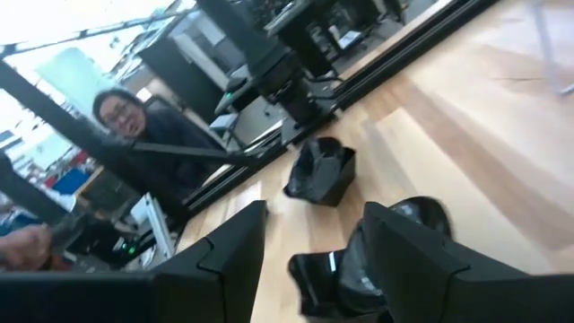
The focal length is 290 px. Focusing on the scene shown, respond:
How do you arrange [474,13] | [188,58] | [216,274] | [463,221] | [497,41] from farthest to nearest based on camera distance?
[188,58]
[474,13]
[497,41]
[463,221]
[216,274]

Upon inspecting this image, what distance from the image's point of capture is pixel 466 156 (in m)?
0.277

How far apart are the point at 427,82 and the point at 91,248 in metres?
0.738

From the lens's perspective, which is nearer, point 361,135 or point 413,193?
point 413,193

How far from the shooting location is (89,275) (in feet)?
0.115

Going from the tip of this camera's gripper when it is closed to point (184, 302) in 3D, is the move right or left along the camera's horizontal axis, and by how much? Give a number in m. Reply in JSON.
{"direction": "left", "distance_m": 0.026}

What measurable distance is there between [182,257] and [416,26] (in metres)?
0.598

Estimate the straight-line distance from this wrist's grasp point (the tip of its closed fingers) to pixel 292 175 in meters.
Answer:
0.274

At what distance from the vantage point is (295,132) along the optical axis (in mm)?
540

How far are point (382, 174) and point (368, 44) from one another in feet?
10.529

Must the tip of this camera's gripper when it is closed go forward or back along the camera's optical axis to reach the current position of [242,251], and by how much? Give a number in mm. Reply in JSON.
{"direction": "back", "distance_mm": 37}

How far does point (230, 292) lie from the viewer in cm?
6.4

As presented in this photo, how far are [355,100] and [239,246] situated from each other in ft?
1.607

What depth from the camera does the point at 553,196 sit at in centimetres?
20.3

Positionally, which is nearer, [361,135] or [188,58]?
[361,135]

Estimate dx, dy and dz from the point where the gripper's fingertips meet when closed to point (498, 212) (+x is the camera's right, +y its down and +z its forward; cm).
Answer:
(15.1, 2.0, 11.1)

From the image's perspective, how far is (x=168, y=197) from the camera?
0.629m

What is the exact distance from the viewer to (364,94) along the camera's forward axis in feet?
1.701

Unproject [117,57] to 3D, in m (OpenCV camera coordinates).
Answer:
(-1.938, -1.191, 3.268)

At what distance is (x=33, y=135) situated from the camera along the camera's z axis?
323.6 centimetres

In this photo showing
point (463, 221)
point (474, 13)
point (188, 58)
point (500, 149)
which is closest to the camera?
point (463, 221)

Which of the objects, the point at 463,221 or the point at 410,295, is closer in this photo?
the point at 410,295

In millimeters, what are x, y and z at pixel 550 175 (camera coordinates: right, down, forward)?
(196, 10, 215)

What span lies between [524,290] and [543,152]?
0.254m

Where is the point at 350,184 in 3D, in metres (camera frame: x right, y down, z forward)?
(0.078, 0.027, 0.366)

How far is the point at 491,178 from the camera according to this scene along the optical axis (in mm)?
244

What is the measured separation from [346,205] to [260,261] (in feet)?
0.851
